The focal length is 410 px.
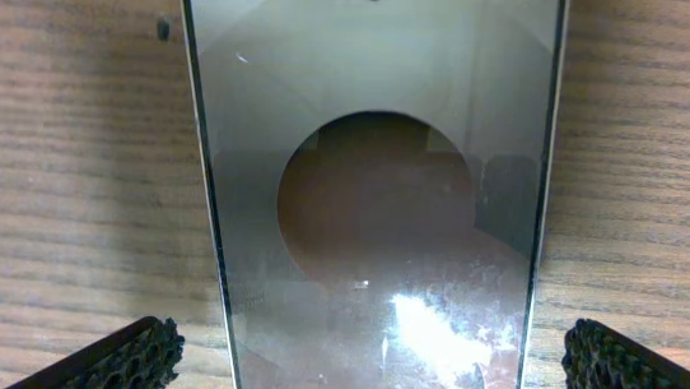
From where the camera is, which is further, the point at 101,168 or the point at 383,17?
the point at 101,168

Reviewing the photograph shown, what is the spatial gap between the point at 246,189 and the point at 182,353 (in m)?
0.06

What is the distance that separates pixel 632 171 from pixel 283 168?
0.09 meters

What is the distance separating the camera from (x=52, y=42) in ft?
0.31

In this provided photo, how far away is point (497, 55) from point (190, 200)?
79 mm

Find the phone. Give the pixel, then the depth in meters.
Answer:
(369, 158), 0.090 meters

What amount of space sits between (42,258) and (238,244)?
0.06 meters

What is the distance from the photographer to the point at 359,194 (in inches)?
3.64

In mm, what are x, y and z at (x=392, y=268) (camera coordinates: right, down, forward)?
(11, 17, 97)

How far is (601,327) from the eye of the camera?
84 millimetres

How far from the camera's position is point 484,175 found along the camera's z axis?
9.0cm

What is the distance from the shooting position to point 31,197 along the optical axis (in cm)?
10.6

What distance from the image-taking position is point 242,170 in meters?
0.09

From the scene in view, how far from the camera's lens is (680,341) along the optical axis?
0.370 feet

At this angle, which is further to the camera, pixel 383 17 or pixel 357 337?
pixel 357 337

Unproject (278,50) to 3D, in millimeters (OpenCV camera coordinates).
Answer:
(-13, -29, 84)

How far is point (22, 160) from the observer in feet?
0.34
